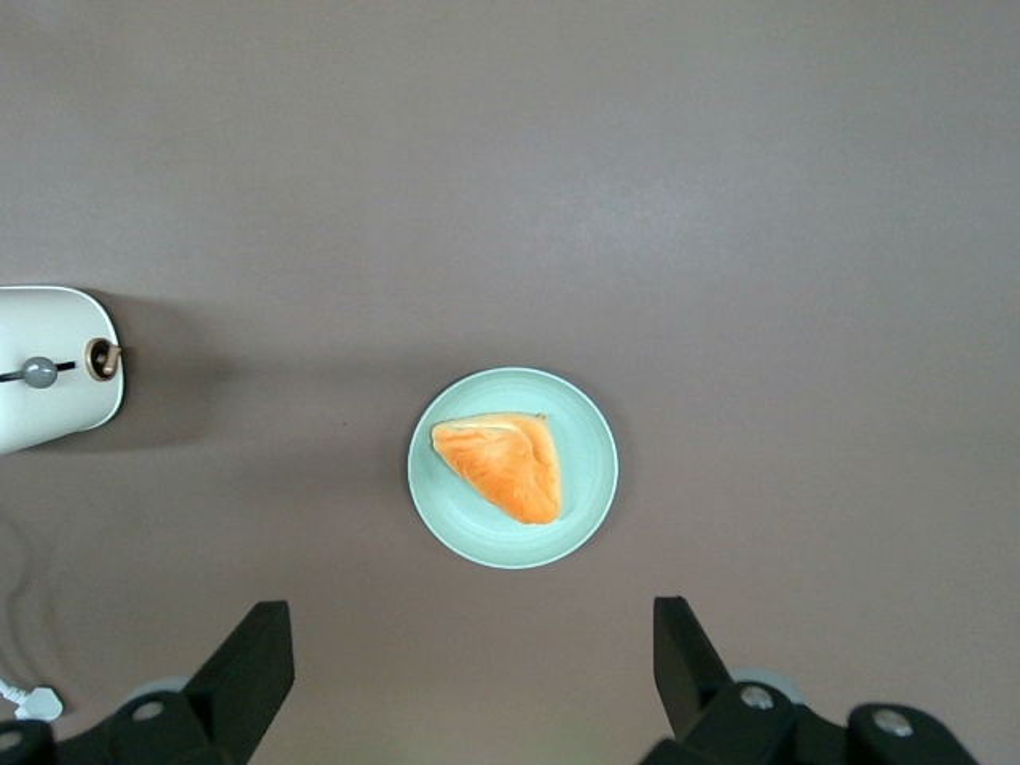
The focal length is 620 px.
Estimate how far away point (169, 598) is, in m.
0.631
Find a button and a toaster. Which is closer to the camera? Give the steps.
Button: pixel (37, 373), depth ~ 45.8 cm
Toaster: pixel (64, 408), depth ~ 50.8 cm
Compare the depths: 45.8 < 50.8
Closer: button
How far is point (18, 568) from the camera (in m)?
0.625
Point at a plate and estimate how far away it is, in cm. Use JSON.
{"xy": [590, 480], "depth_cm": 59.8}
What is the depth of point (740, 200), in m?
0.566
